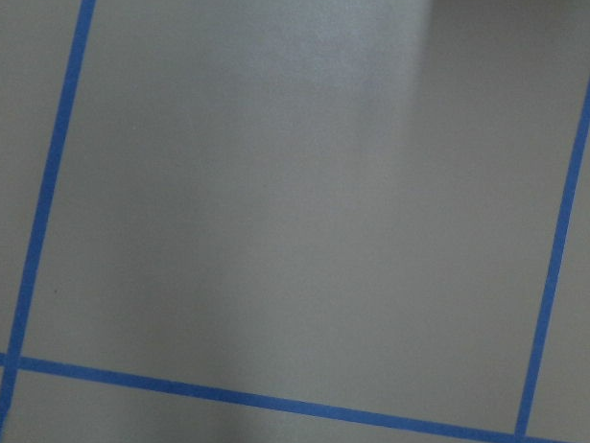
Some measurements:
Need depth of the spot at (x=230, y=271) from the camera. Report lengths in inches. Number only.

13.4

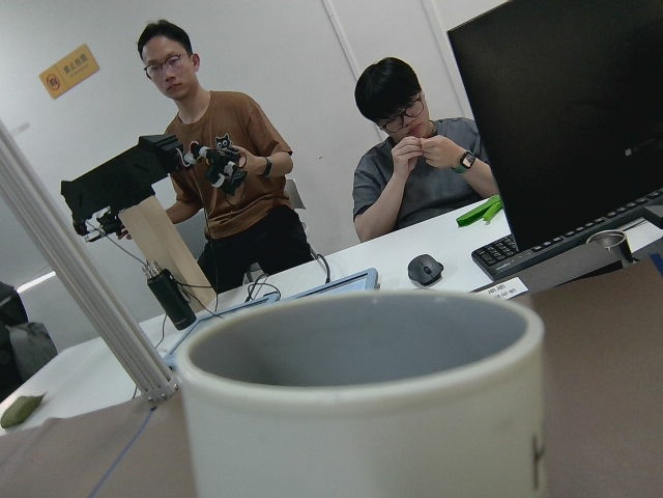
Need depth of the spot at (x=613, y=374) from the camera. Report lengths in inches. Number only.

18.0

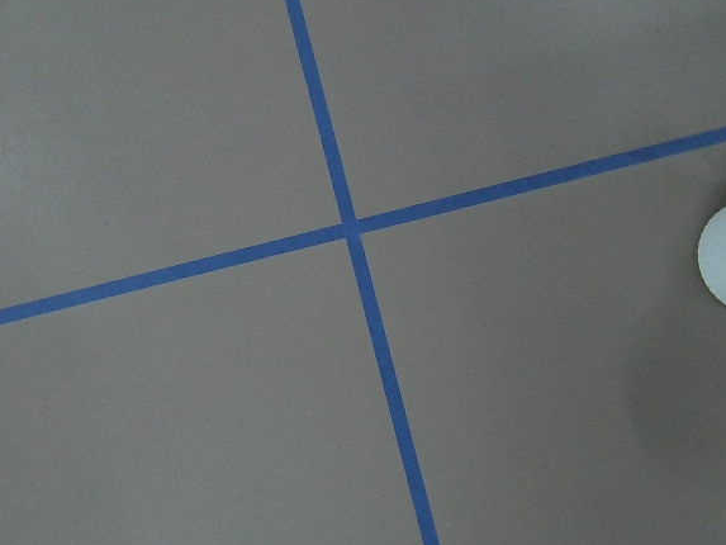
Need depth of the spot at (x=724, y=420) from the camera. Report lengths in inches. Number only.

15.2

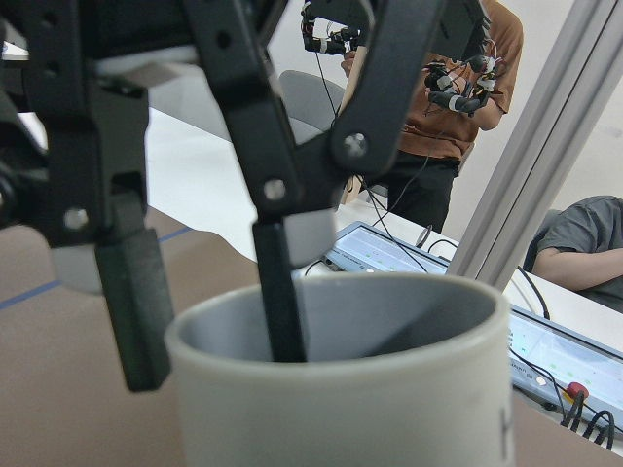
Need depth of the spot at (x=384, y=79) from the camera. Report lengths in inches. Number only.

4.0

